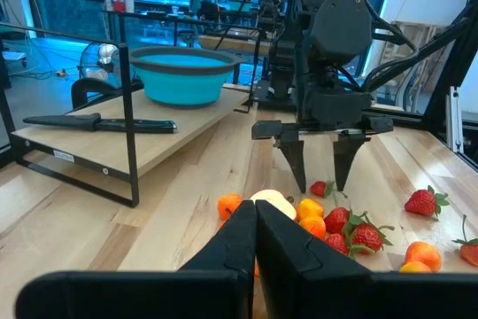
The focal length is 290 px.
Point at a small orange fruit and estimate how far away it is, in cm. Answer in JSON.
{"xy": [231, 199], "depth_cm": 33.0}
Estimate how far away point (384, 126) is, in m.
0.378
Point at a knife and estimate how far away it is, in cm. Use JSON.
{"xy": [89, 123], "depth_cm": 40.3}
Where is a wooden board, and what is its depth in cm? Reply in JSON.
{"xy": [99, 146], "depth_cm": 37.1}
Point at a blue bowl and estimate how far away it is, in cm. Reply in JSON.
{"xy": [183, 73], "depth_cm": 46.0}
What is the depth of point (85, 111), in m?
0.479
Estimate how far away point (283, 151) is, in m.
0.384
